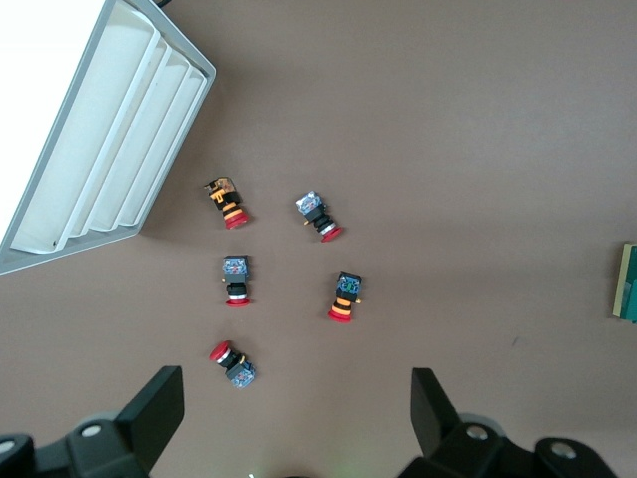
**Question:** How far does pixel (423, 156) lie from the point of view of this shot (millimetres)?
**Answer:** 602 mm

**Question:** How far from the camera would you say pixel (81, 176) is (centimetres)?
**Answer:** 39.8 cm

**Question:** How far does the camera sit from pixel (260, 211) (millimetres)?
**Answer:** 615 mm

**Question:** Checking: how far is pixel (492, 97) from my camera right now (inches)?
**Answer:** 23.2 in

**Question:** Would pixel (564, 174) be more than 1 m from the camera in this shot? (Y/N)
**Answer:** N

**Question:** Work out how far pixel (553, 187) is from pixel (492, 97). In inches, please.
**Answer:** 6.8 in

